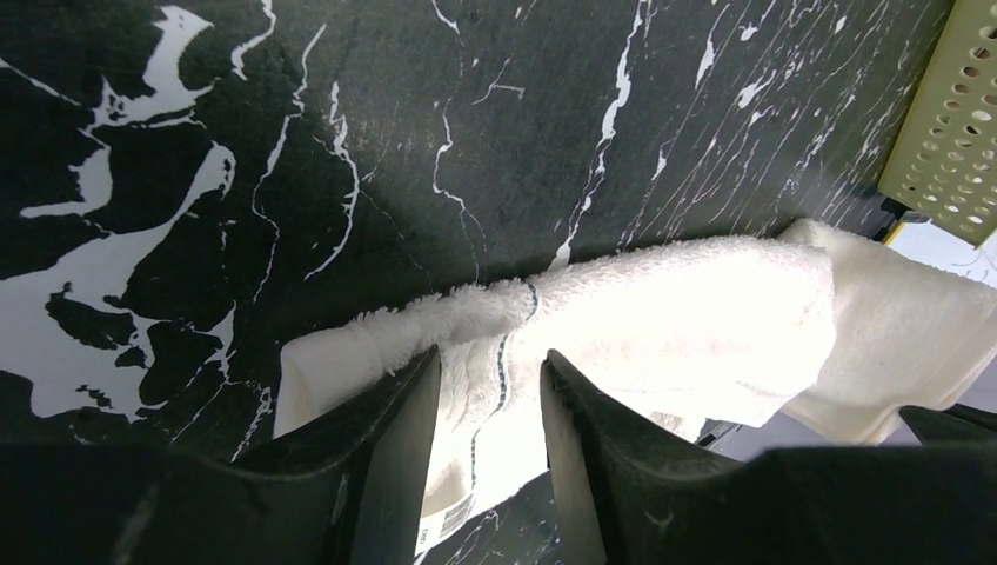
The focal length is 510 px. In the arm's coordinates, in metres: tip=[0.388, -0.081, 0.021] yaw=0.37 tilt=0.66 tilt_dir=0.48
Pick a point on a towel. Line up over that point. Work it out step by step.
Towel: at (915, 314)
Spot straight below the gripper: (482, 351)
Offset right in the image ≈ 0.291 m
Offset up in the image ≈ -0.127 m (measured in the arm's xy plane; from this camera angle, the point appears above the landing spot)
Image right, in the arm's axes = (cos(yaw), sin(yaw)) = (cos(0.37), sin(0.37)) = (0.932, 0.362)
Image up, in the arm's axes = (-sin(yaw), cos(yaw)) = (-0.362, 0.932)
Move = offset right × image right + offset up × image up = 0.291 × (0.932, 0.362) + (-0.127) × (-0.362, 0.932) = (0.317, -0.013) m
Target = tip + move = (0.388, -0.081) + (0.317, -0.013) = (0.705, -0.094) m
Distance to move = √(0.317² + (-0.013)²) = 0.317 m
Lined up to begin with (within 0.02 m)? 0.317 ≥ 0.02, so no
